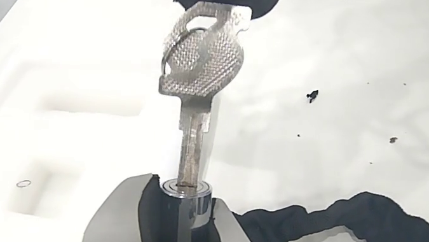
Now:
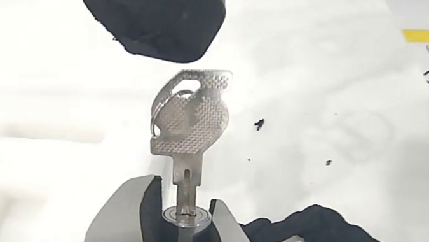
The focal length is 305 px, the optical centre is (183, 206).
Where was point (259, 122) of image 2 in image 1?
[312, 94]
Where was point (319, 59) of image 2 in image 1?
[386, 23]
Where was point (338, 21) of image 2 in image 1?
out of view
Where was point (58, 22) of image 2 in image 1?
out of view
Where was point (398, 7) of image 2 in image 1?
out of view
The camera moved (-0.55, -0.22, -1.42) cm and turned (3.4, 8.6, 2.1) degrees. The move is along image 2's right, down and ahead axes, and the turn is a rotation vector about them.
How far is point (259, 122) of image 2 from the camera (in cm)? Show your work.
In image 1: (312, 94)
Lens distortion: small
With the camera's turn undone = (312, 94) rotated by (-3.4, -8.6, -2.1) degrees = (255, 115)
Parallax in y = 115 - 122 = -7 px, too small to triangulate
Depth by eye ≈ 29.8 cm
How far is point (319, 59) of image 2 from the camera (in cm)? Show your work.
In image 1: (386, 23)
Lens distortion: too large to triangulate
Depth by eye ≈ 34.4 cm
